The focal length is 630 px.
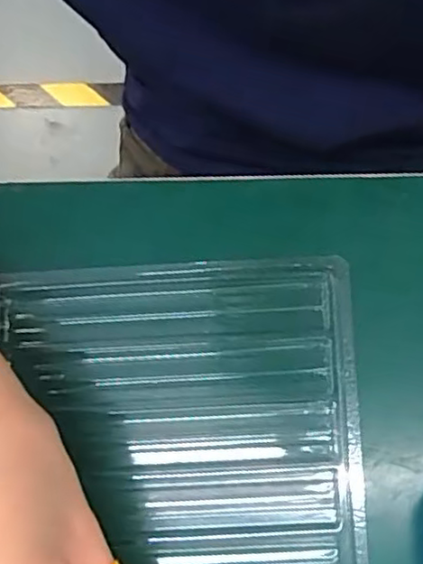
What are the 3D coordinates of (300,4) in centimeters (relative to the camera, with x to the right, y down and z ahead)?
(4.1, -11.9, 28.6)

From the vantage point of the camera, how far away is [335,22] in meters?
0.296

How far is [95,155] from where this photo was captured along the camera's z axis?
1139mm

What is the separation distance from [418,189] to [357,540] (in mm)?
160

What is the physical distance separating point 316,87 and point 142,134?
17.2 cm

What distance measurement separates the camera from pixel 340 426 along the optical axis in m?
0.266

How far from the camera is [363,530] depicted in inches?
10.14

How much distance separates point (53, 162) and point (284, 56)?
0.860 m

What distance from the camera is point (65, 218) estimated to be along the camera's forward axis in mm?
317

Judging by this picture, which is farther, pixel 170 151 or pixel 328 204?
pixel 170 151

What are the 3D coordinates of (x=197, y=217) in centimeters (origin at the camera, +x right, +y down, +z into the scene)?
(-0.5, -2.9, 30.2)

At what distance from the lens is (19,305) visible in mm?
301

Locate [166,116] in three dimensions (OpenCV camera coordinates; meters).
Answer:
(-0.027, -0.111, 0.455)

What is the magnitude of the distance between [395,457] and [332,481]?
0.030 m

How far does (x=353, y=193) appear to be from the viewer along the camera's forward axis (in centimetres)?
29.0

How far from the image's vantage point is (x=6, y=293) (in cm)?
30.1

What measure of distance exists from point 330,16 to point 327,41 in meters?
0.028

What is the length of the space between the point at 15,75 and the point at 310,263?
1050 millimetres

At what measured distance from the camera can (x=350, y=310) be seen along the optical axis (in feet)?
0.916
